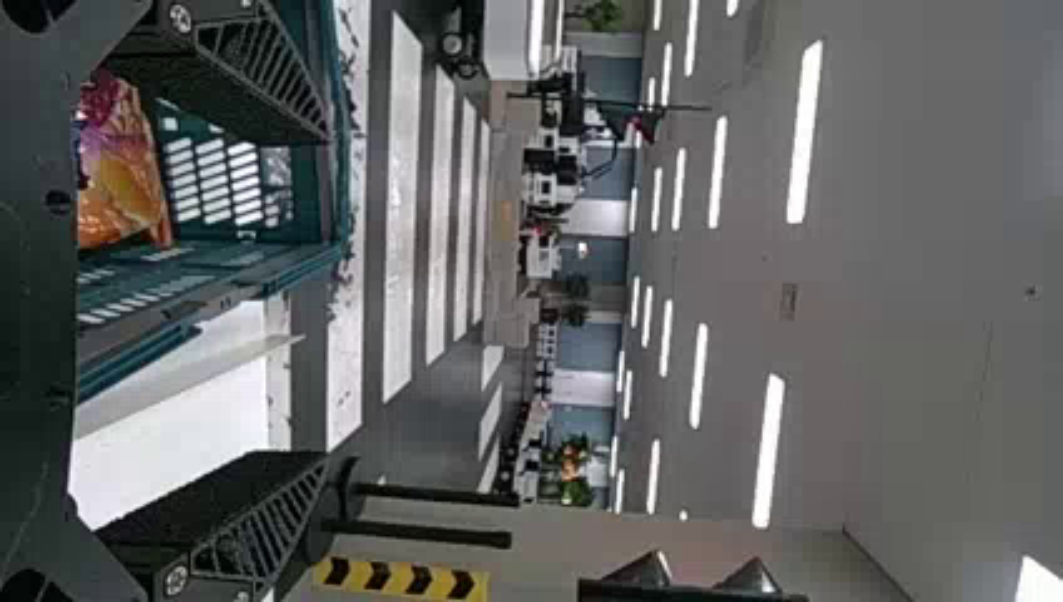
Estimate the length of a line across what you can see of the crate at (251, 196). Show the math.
Actual size ~ 15.6 cm
Edge pixels: (111, 248), (318, 271)
Size in the image = sqrt((318 - 111)**2 + (271 - 248)**2) = 208 px
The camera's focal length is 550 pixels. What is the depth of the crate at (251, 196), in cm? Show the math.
Depth = focal length * actual size / size in the image = 550 * 15.6 / 208 = 41.2 cm
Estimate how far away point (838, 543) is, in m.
2.868
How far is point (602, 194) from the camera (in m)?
13.547
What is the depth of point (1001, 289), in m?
2.039
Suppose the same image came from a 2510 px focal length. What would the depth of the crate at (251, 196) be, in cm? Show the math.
Depth = focal length * actual size / size in the image = 2510 * 15.6 / 208 = 188.2 cm
